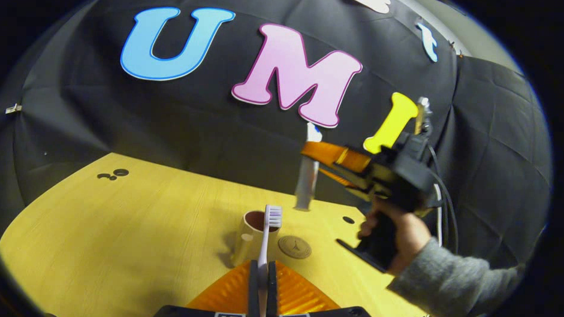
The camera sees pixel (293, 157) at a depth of 64.8 cm.
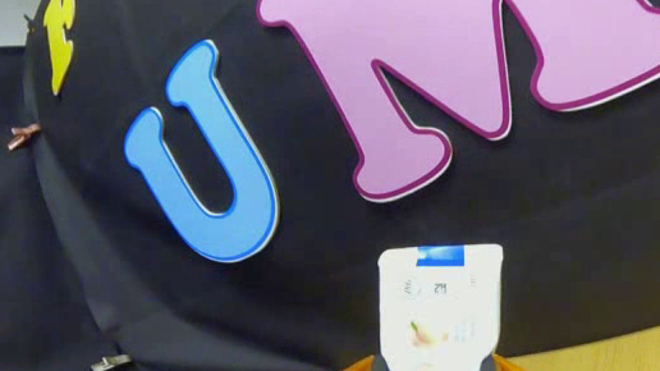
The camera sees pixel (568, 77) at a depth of 29.6 cm.
